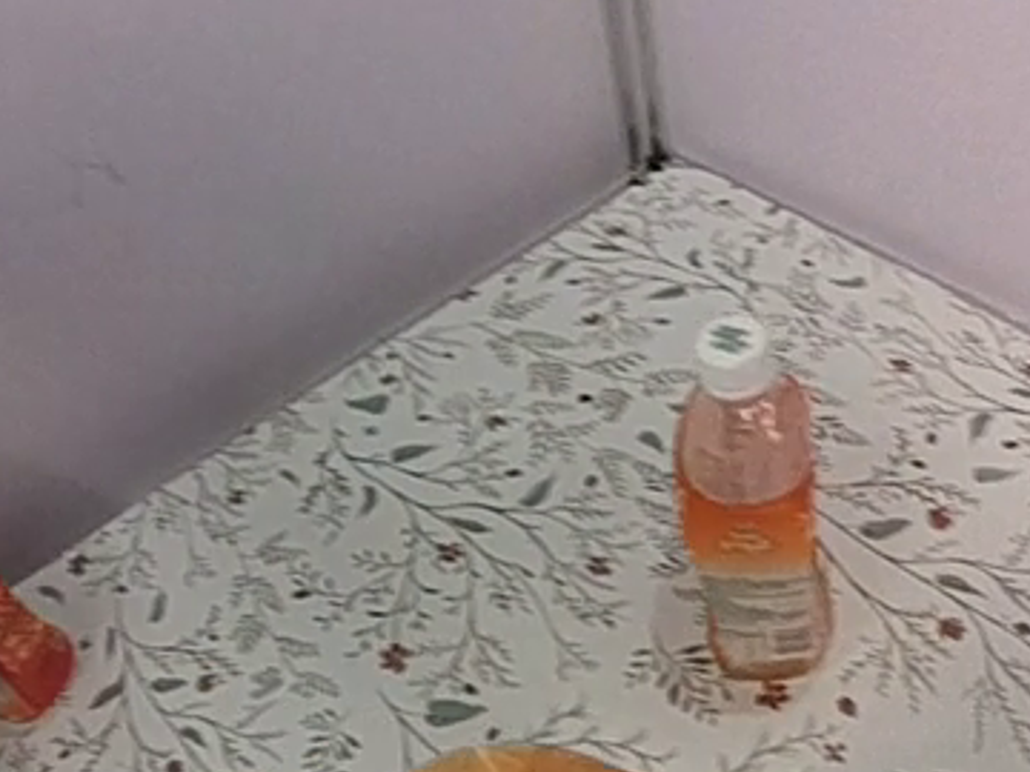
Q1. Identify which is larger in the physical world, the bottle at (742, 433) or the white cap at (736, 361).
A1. bottle

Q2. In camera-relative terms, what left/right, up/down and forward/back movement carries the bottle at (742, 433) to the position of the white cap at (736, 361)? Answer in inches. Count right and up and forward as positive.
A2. (-0.3, +1.1, -0.7)

